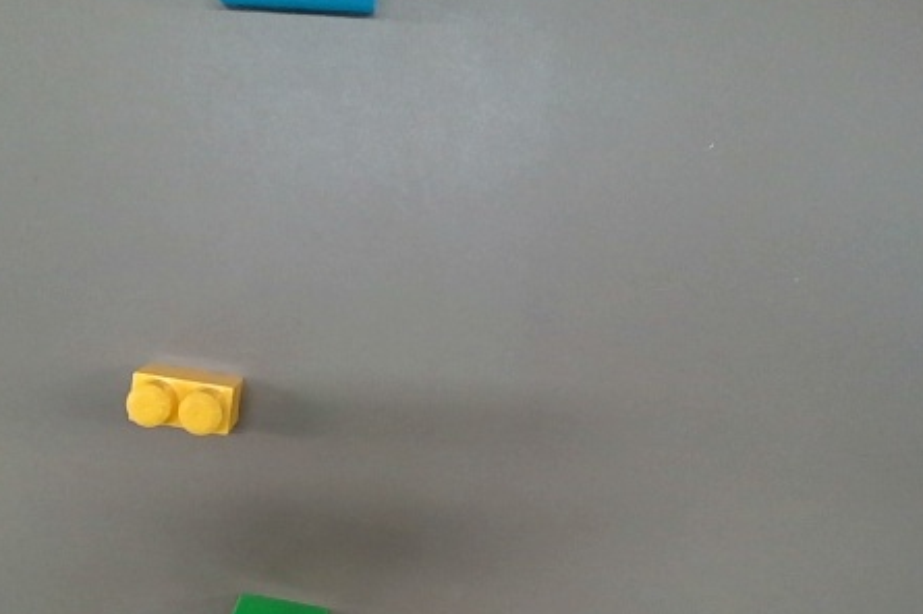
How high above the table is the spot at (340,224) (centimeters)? 0.0cm.
